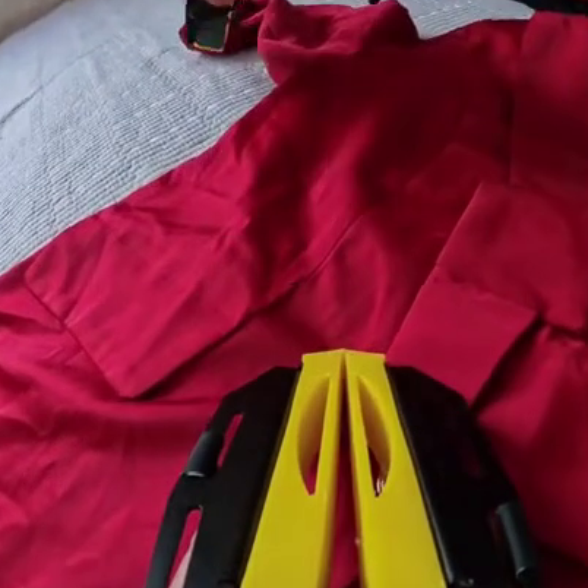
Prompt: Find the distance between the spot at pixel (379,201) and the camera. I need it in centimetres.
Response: I'd estimate 20.7 centimetres.

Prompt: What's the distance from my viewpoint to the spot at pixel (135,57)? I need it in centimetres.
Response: About 48.5 centimetres.

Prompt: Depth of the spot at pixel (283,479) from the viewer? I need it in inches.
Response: Depth: 3.1 inches.

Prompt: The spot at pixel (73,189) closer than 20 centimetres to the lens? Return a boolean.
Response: false

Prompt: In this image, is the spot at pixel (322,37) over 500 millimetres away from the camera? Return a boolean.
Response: false

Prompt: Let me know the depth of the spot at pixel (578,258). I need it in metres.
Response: About 0.153 metres from the camera.

